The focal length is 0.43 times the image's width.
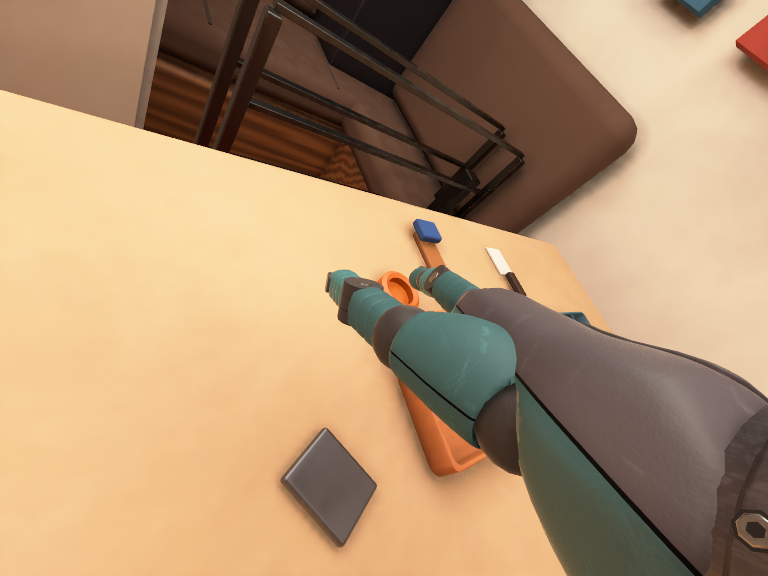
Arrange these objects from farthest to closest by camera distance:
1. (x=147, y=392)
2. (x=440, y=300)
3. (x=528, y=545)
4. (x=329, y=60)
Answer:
(x=329, y=60) → (x=528, y=545) → (x=147, y=392) → (x=440, y=300)

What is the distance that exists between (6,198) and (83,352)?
0.378 ft

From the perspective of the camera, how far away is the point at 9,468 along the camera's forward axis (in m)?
0.161

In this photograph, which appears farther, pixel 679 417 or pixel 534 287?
pixel 534 287

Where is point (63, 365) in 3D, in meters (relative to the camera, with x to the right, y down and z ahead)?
(-0.178, 0.043, 0.192)

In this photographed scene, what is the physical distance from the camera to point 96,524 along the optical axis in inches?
6.62

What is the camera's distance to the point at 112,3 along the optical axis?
1.749 feet

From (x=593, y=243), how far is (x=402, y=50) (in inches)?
40.61

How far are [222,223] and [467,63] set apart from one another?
1.239 meters

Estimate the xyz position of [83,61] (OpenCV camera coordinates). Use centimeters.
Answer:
(-50.6, -38.2, 58.2)

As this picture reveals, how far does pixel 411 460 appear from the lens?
0.970 feet

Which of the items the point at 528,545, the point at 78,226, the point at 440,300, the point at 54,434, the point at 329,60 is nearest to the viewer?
the point at 440,300

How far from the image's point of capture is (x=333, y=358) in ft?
0.995

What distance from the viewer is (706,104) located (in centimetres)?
86.1

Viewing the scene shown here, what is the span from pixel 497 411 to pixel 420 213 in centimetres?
49.9

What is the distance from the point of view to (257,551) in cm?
20.0

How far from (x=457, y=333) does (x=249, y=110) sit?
1292mm

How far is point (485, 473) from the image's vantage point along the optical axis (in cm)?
33.9

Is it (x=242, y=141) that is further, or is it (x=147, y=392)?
(x=242, y=141)

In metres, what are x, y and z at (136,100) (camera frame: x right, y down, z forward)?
(-0.473, -0.358, 0.660)

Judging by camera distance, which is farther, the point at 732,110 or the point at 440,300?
the point at 732,110

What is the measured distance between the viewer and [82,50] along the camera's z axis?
0.569 m

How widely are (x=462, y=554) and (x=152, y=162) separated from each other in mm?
416
